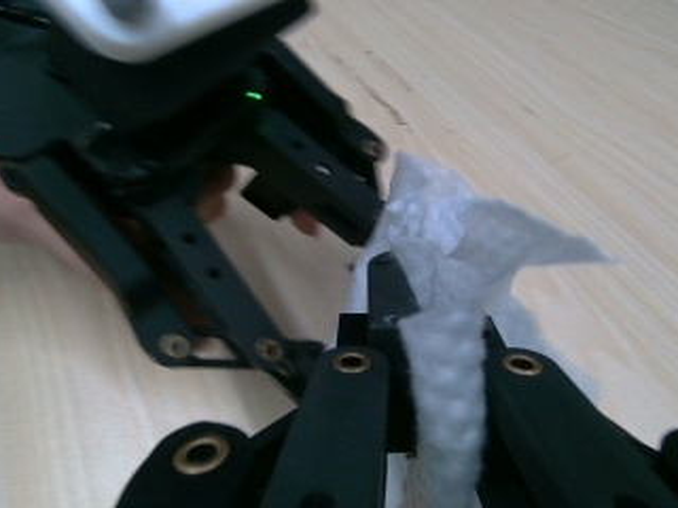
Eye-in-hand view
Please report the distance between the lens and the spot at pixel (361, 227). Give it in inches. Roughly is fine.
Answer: 5 in
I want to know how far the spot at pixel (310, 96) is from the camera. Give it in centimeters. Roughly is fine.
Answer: 13 cm
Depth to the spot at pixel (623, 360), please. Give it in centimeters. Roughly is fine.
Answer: 18 cm
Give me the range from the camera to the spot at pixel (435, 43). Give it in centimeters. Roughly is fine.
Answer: 34 cm
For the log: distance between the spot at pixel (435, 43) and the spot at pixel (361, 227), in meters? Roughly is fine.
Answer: 0.25 m
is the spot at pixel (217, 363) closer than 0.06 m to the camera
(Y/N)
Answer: N
